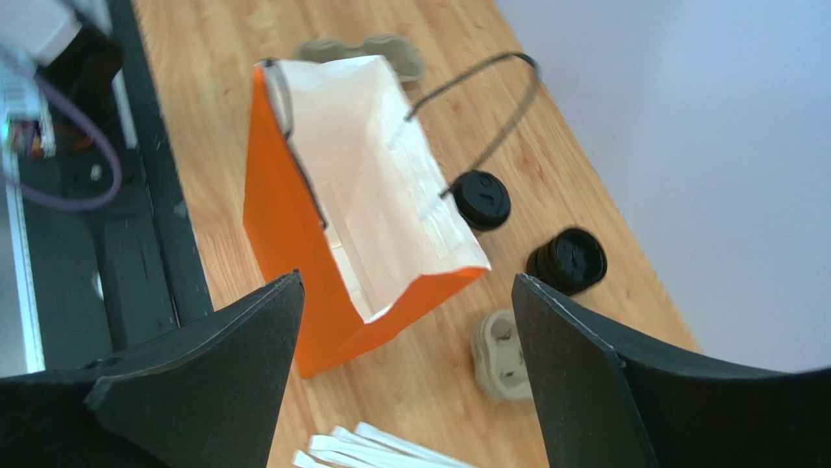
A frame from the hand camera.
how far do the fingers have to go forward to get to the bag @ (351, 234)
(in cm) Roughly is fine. 24 cm
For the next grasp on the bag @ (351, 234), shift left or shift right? left
